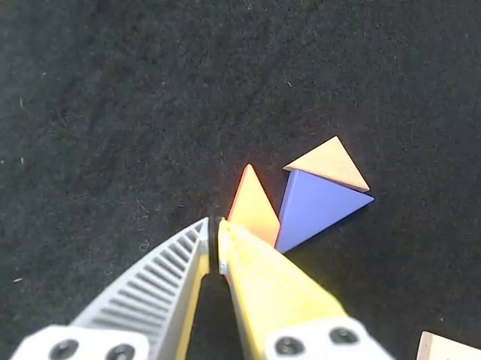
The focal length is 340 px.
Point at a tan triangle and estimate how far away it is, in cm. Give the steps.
Position in the image: (328, 166)
Edge pixels: (326, 178), (337, 137)
Size in pixels = sqrt((337 - 326)^2 + (178 - 137)^2) = 42 px
Actual size: about 2.3 cm
Depth = focal length * actual size / size in pixels = 340 * 2.3 / 42 = 18.6 cm
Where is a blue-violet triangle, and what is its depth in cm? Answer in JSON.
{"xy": [316, 208], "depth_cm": 17.5}
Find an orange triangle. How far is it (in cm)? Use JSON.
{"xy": [253, 206], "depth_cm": 16.9}
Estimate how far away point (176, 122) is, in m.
0.176
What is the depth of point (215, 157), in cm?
17.6
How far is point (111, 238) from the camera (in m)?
0.157
